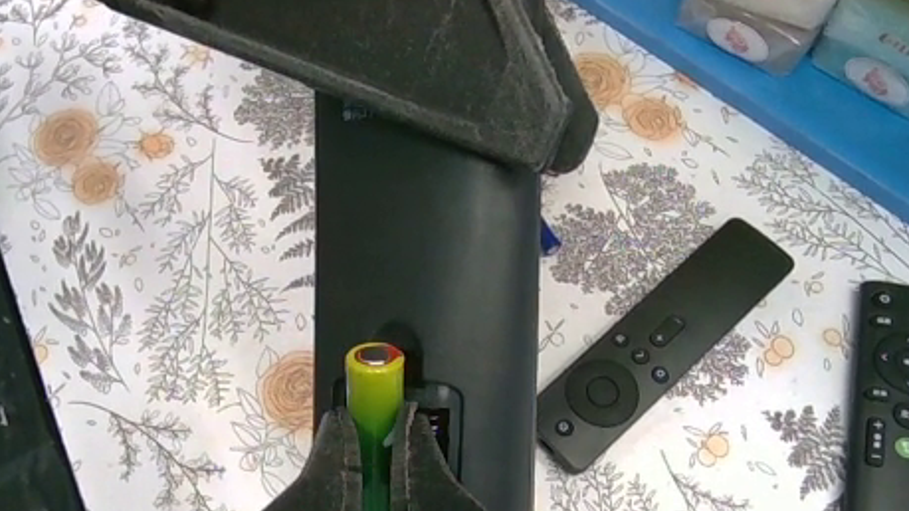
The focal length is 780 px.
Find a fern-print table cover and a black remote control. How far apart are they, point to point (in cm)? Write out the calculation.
Fern-print table cover: at (143, 163), depth ≈ 43.7 cm
Black remote control: at (694, 307), depth ≈ 36.1 cm
Gap across the image ≈ 29.2 cm
Depth gap = 43.7 - 36.1 = 7.6 cm
Distance = √(gap across the image² + depth gap²) = √(29.2² + 7.6²) = 30.2 cm
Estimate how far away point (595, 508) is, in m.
0.341
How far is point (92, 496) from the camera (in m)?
0.362
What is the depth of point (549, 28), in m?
0.143
